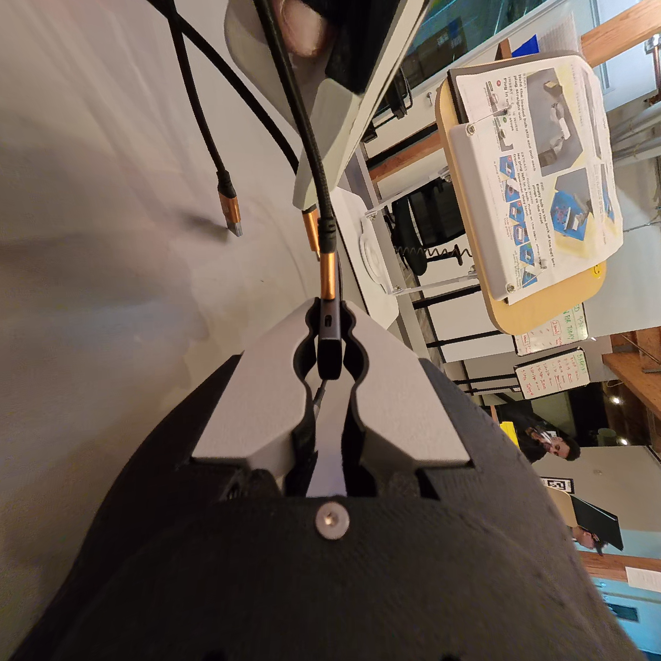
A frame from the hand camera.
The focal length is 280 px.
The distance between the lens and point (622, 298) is 145.6 in.
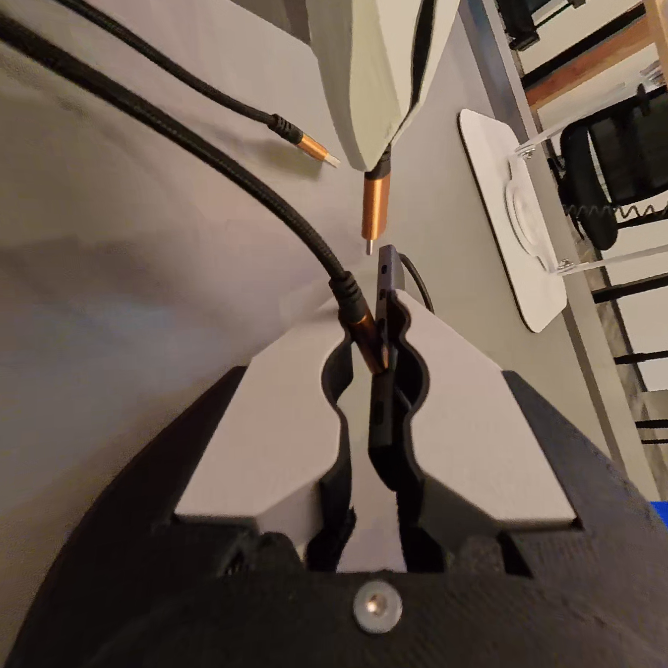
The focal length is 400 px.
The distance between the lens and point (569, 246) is 21.7 in.
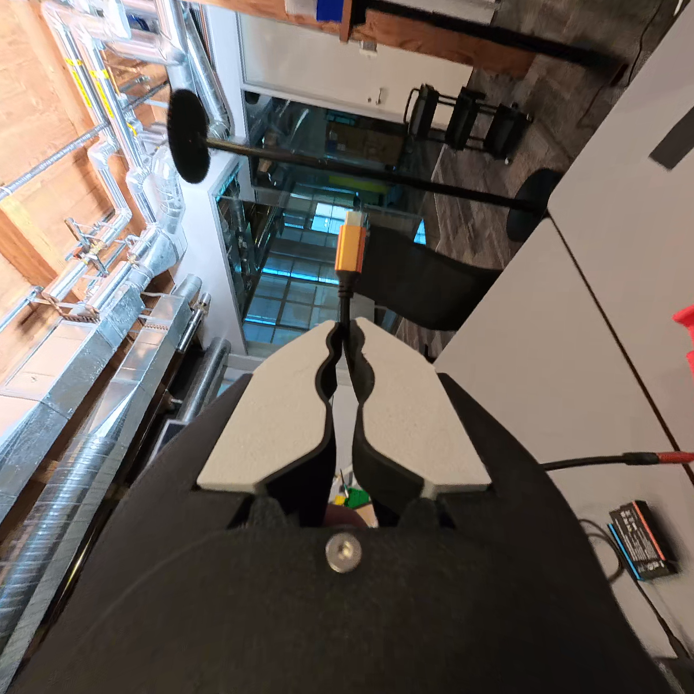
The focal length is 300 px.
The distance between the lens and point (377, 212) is 169.6 in.
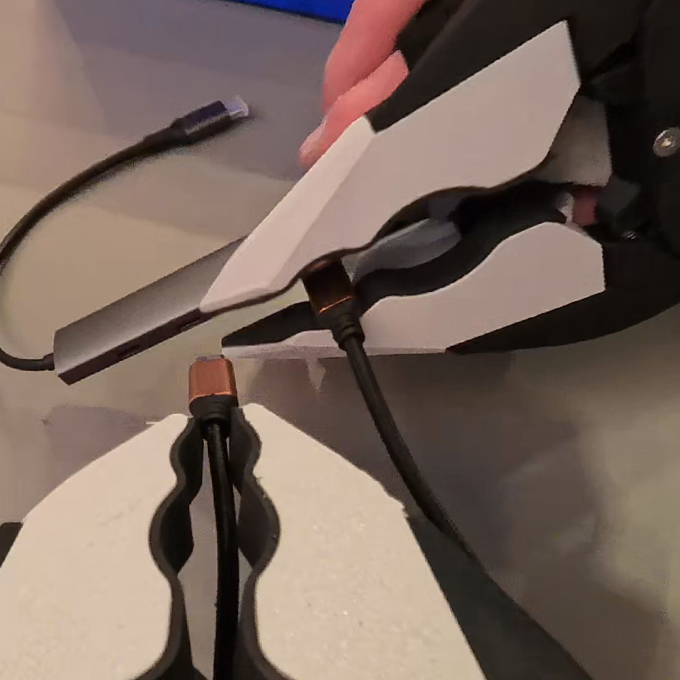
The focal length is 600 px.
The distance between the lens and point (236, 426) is 4.6 in.
